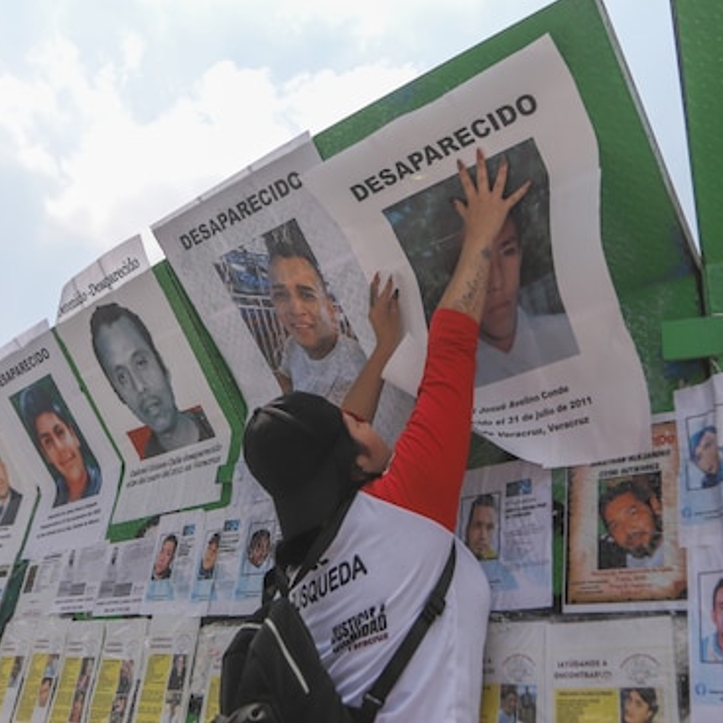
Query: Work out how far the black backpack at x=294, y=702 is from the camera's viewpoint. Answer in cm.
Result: 113.9cm
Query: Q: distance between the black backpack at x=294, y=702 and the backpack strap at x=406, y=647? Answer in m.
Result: 0.167m
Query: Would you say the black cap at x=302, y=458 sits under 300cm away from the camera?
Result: Yes
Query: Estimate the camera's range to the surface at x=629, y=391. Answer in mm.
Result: 1356mm
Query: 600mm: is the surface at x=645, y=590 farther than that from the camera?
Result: Yes
